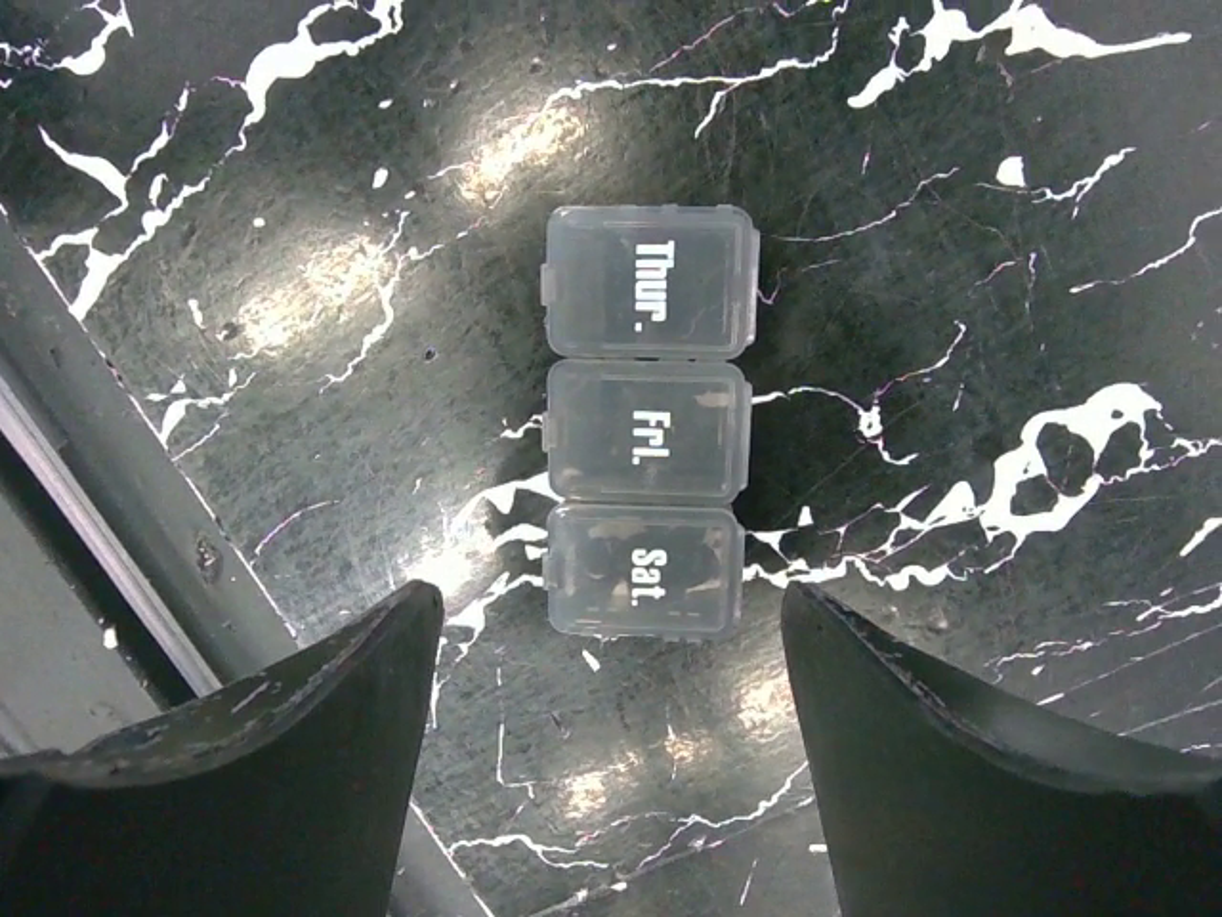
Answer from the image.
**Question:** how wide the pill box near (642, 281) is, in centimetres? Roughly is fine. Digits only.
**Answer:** 3

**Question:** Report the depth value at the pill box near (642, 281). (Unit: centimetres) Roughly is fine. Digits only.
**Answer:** 14

